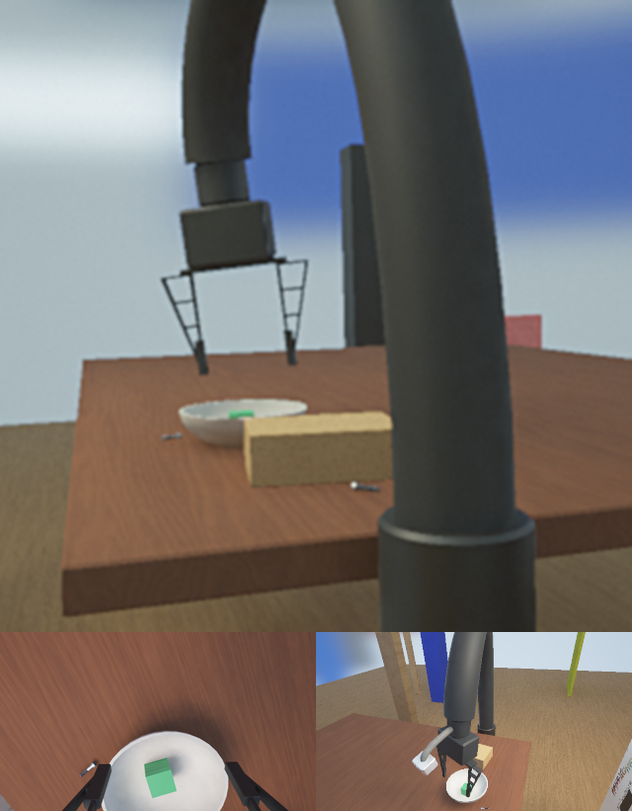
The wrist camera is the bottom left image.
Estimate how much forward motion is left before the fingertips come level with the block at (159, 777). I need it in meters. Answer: Along the gripper's pointing direction, the block at (159, 777) lies ahead of the fingertips by 0.035 m.
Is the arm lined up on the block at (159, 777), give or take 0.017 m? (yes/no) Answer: no
